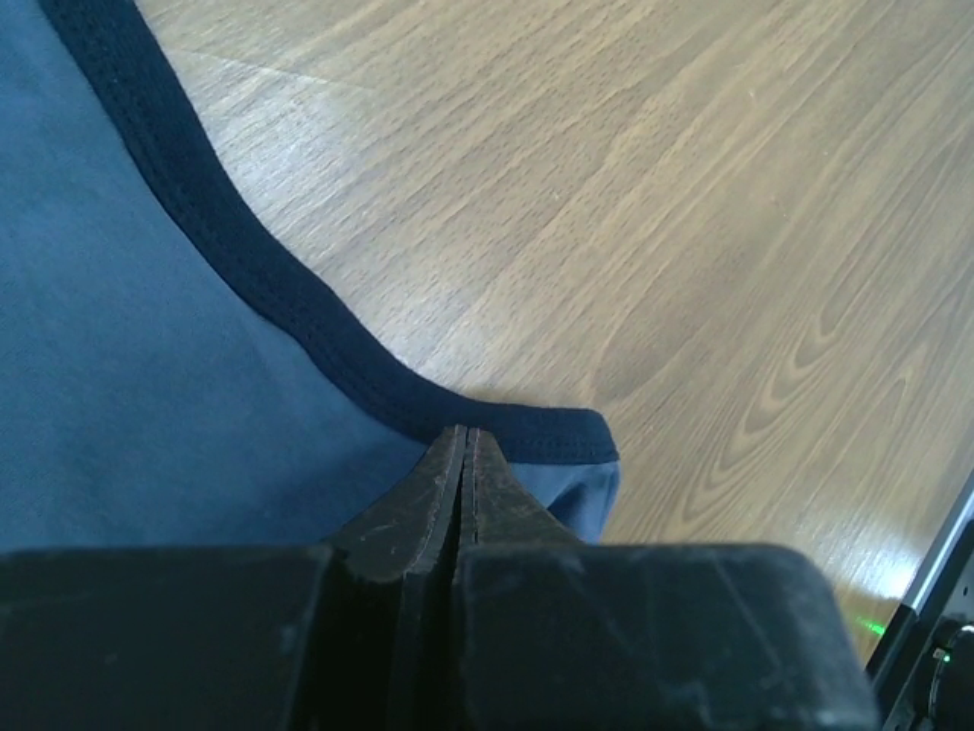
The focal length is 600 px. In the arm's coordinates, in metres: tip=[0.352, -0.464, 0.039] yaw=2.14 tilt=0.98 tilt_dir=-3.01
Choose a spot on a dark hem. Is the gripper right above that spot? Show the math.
Dark hem: pixel (107, 34)
Going straight down, the gripper lands at: (437, 431)
Offset right in the picture ≈ -0.075 m
Offset up in the picture ≈ 0.083 m
Picture right, in the arm's axes = (cos(yaw), sin(yaw)) = (cos(2.14), sin(2.14)) = (-0.539, 0.842)
Picture up, in the arm's axes = (-sin(yaw), cos(yaw)) = (-0.842, -0.539)
Move = offset right × picture right + offset up × picture up = -0.075 × (-0.539, 0.842) + 0.083 × (-0.842, -0.539) = (-0.029, -0.108) m
Target = tip + move = (0.352, -0.464) + (-0.029, -0.108) = (0.323, -0.572) m
Length of the move = √((-0.029)² + (-0.108)²) = 0.112 m
Lined up (within 0.02 m)? 0.112 ≥ 0.02, so no
